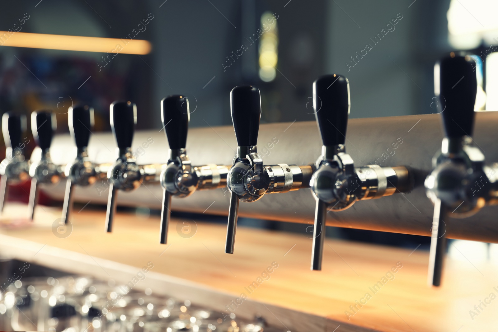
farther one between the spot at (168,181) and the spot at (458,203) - the spot at (168,181)
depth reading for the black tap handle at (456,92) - 85.6 cm
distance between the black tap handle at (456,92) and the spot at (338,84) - 17.3 cm
